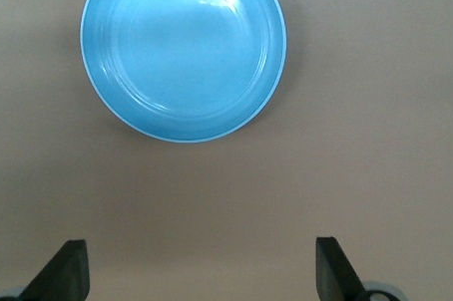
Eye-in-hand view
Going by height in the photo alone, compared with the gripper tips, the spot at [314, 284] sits lower.
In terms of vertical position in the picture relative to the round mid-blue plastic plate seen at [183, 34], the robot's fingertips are further down.
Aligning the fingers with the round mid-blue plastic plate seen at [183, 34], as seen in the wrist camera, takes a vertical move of 4.0 inches up.
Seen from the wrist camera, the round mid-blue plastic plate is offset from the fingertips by 1.3 inches to the left.
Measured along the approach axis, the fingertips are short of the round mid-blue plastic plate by 9.2 inches.
